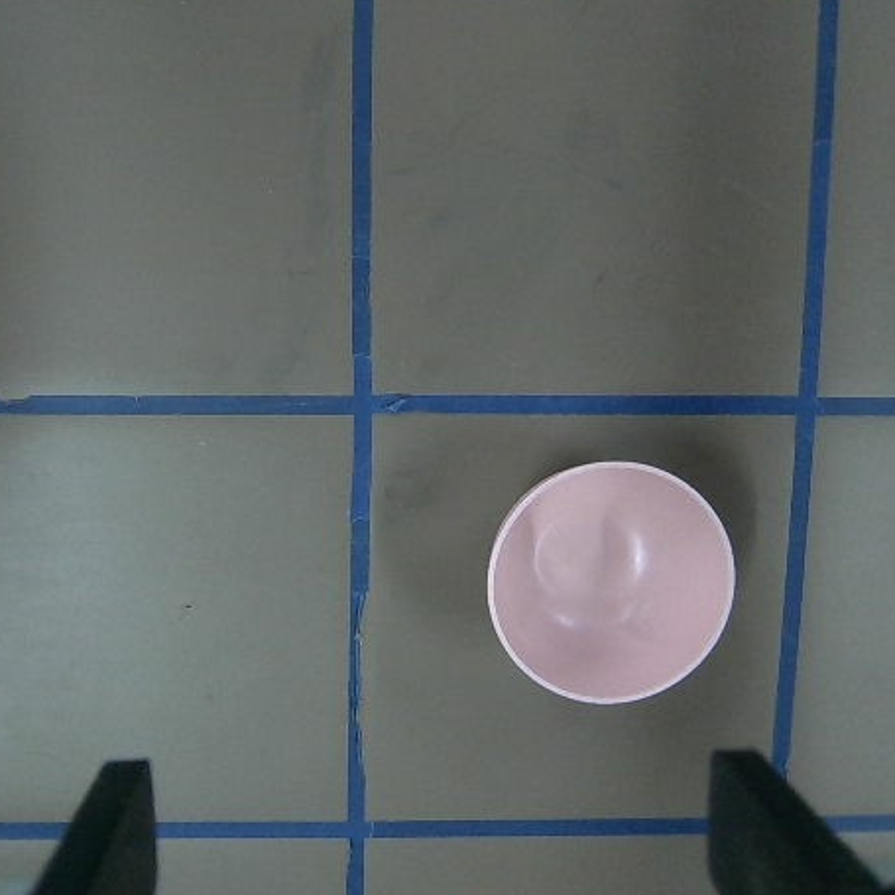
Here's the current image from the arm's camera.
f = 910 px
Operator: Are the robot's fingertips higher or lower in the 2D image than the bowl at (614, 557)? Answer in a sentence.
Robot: The robot's fingertips are lower in the 2D image.
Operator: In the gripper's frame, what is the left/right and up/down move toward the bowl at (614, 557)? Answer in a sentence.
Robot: Move 0.123 m right and 0.036 m down.
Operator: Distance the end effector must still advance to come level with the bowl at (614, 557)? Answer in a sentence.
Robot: I'd say 0.331 m.
